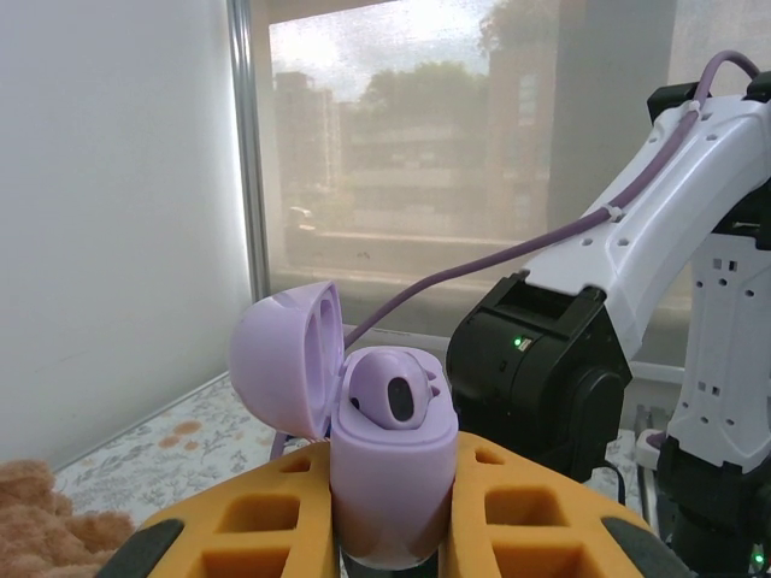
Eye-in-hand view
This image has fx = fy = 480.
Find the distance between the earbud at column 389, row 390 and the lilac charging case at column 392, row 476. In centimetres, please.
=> It comes to 1.2 centimetres.
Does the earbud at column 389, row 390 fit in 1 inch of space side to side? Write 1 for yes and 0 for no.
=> 1
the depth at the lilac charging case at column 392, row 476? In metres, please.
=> Roughly 0.067 metres from the viewpoint.
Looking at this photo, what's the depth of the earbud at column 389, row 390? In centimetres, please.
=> The earbud at column 389, row 390 sits about 7.0 centimetres away.
